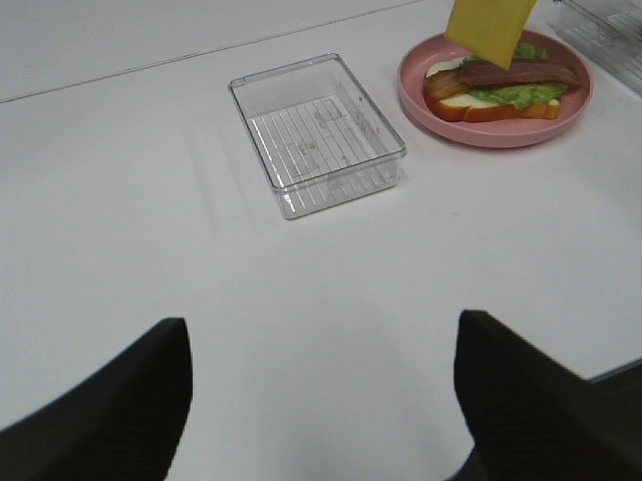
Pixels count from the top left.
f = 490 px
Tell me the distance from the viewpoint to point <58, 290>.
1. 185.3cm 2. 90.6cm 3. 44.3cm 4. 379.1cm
3

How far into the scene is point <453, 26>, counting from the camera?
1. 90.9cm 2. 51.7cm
2

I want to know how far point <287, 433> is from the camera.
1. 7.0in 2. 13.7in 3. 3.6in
2

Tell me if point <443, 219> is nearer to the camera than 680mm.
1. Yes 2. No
1

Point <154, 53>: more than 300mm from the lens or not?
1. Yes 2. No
1

